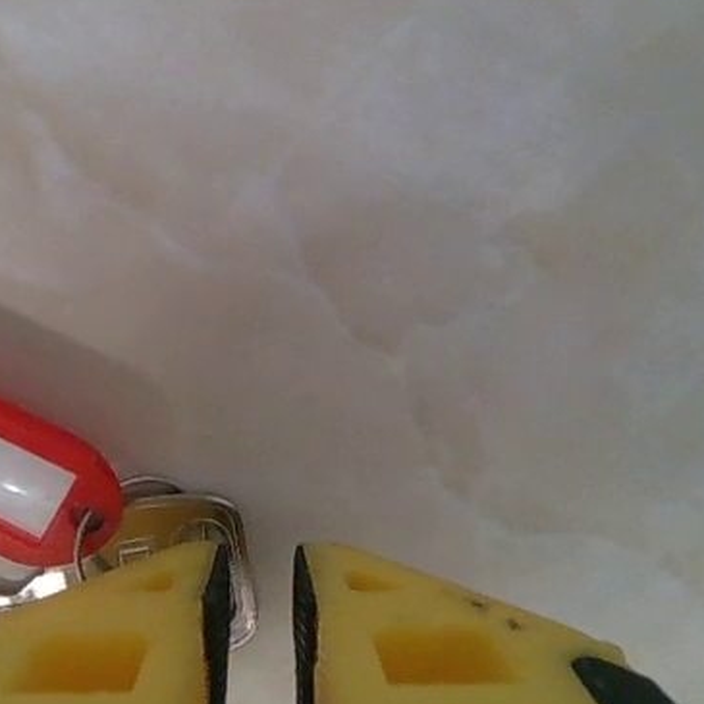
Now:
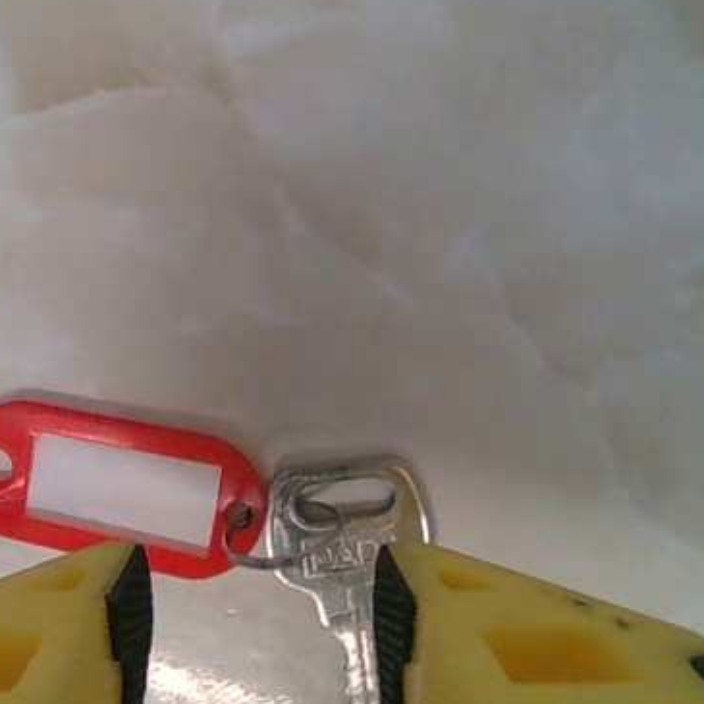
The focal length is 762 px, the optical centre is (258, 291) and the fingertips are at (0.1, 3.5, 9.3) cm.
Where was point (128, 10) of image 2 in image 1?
out of view
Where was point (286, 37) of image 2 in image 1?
out of view
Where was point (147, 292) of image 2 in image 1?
out of view
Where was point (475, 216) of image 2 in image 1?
[267, 158]
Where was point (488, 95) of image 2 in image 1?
[282, 17]
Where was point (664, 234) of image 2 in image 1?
[473, 184]
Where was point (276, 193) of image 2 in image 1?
[32, 124]
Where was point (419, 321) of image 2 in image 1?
[203, 279]
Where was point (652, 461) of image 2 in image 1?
[460, 436]
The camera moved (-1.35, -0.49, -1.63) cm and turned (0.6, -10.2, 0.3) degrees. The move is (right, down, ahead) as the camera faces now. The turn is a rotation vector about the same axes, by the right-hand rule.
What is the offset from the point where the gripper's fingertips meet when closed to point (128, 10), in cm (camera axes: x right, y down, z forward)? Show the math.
Same point in image 1: out of view, so can't triangulate
Estimated depth ≈ 11.1 cm
Right of the camera = (x - centre x) · depth / focal length = (128 - 258) · 11.1 / 762 = -1.9 cm
Down from the camera = (y - centre y) · depth / focal length = (10 - 291) · 11.1 / 762 = -4.1 cm
Offset = (right, down, depth) - fingertips = (-1.9, -4.1, 11.1) - (0.1, 3.5, 9.3) = (-2.0, -7.6, 1.8) cm
Would closing now pinch that exact spot? no
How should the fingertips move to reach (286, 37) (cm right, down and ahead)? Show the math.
Same point in image 1: out of view, so can't triangulate
Estimated depth ≈ 11.0 cm
Right of the camera = (x - centre x) · depth / focal length = (286 - 258) · 11.0 / 762 = 0.4 cm
Down from the camera = (y - centre y) · depth / focal length = (37 - 291) · 11.0 / 762 = -3.7 cm
Offset = (right, down, depth) - fingertips = (0.4, -3.7, 11.0) - (0.1, 3.5, 9.3) = (0.3, -7.2, 1.7) cm
Would closing now pinch that exact spot? no
